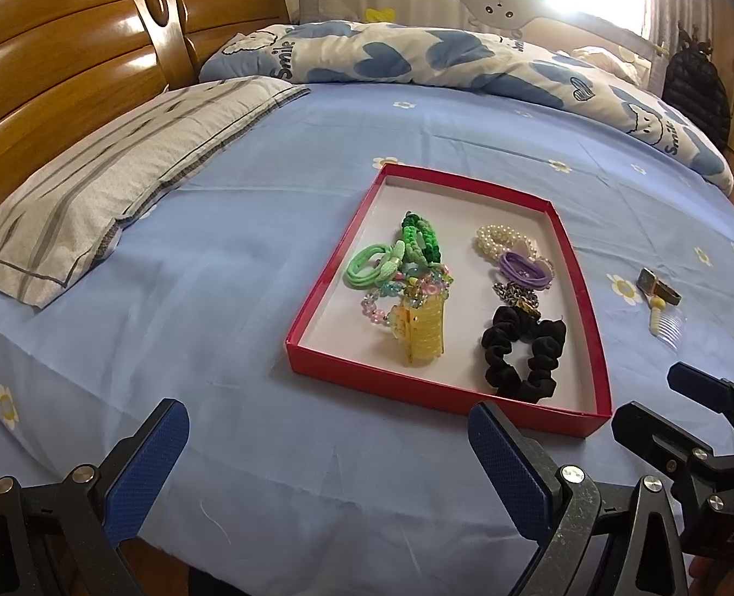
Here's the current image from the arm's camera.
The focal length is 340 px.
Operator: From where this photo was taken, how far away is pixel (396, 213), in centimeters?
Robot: approx. 34.8 centimeters
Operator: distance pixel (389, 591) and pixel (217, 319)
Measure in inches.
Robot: approx. 8.4 inches
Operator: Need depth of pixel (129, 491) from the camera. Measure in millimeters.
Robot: approx. 58 millimeters
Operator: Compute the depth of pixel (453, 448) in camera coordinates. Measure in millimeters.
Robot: approx. 175 millimeters
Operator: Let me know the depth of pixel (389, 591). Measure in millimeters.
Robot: approx. 120 millimeters
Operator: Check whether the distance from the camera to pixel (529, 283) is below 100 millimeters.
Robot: no
